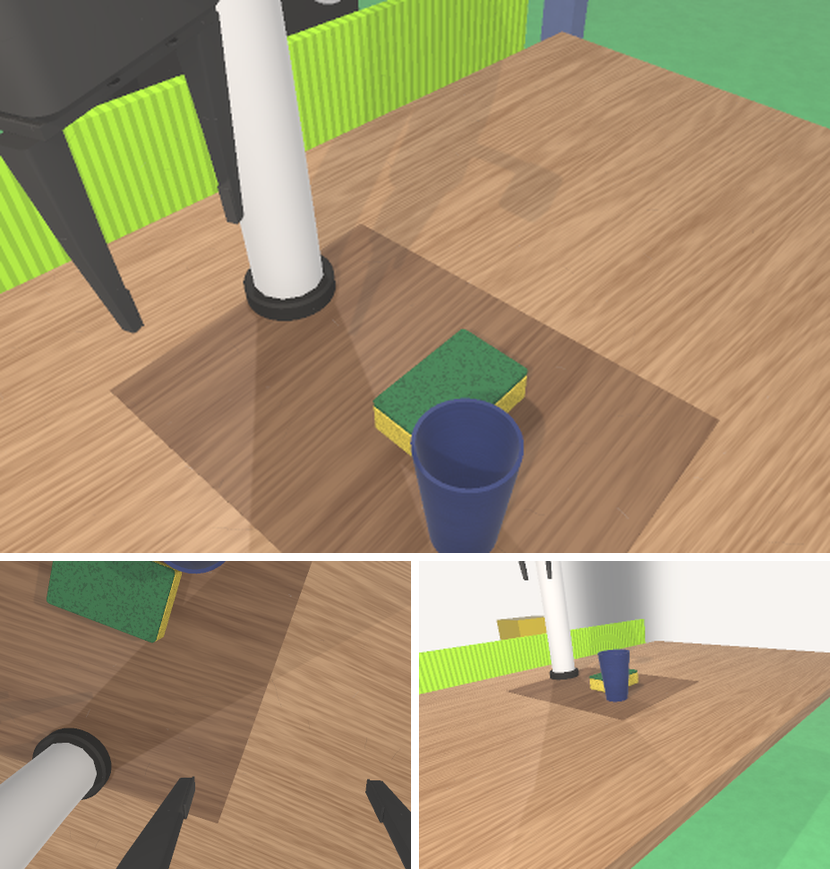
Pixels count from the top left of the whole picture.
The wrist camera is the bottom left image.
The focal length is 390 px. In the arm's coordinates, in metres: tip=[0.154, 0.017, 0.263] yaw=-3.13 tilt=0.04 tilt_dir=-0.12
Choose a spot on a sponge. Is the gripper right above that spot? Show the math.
Sponge: pixel (117, 593)
Going straight down, the gripper lands at: (276, 661)
Error right in the picture ≈ -0.154 m
Error up in the picture ≈ 0.072 m
Picture right, in the arm's axes = (cos(yaw), sin(yaw)) = (cos(-3.13), sin(-3.13)) = (-1.000, -0.012)
Picture up, in the arm's axes = (-sin(yaw), cos(yaw)) = (0.012, -1.000)
Move = error right * picture right + error up * picture up = -0.154 * (-1.000, -0.012) + 0.072 * (0.012, -1.000) = (0.155, -0.070) m
New position = tip + move = (0.154, 0.017) + (0.155, -0.070) = (0.309, -0.053) m
Distance to move = sqrt(0.155^2 + (-0.070)^2) = 0.170 m
Lined up (within 0.02 m)? 0.170 >= 0.02, so no
